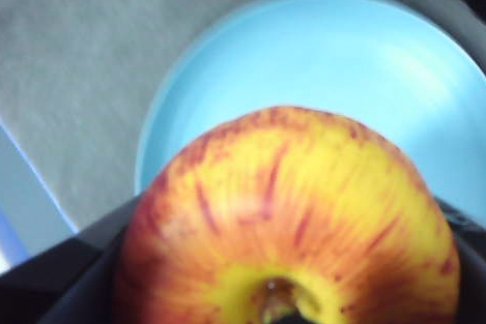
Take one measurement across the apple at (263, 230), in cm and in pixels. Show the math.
Actual size ≈ 6.0 cm
Endpoints: (126, 230), (450, 230)
Size in pixels = 450 − 126 = 324 px
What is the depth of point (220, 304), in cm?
7.9
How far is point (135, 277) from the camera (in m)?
0.08
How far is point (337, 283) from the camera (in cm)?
7.7
